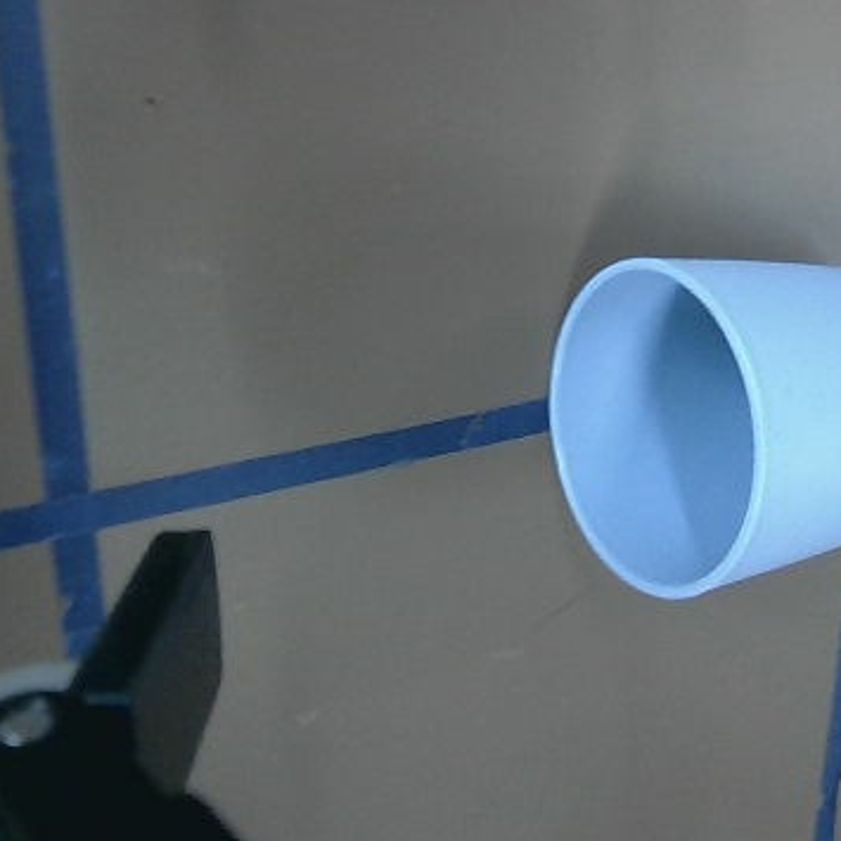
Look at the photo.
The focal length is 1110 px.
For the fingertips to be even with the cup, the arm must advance 12.7 cm.
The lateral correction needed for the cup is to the right.
